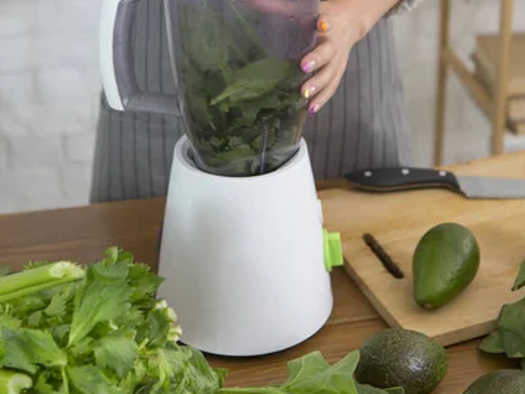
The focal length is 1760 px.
### Please give distance of the blender pitcher at (223, 51) from the blender at (232, 142). (Unit: m) Answer in JSON.
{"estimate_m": 0.08}

### Is distance camera to the blender white base at (245, 258) smaller than 3.7 m? Answer in JSON.
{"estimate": true}

### How far do you reckon point (286, 104) is from the blender white base at (245, 258), in m? Answer in JSON.
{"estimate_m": 0.14}

### More than 1 m between the camera and the blender pitcher at (223, 51)? Answer in JSON.
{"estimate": true}

### I want to know how far the pile of green vegetable at (238, 93) is from the camera. (Unit: m) Answer in JSON.
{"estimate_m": 1.50}

### how far is it the pile of green vegetable at (238, 93) to point (314, 303)
(Unit: m) Answer in JSON.
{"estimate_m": 0.20}

### Taking 0.9 m as the threshold, is the blender at (232, 142) beyond it from the camera? Answer in JSON.
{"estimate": true}

### how about point (314, 303), is it farther than 0.9 m from the camera
Answer in JSON.
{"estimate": true}

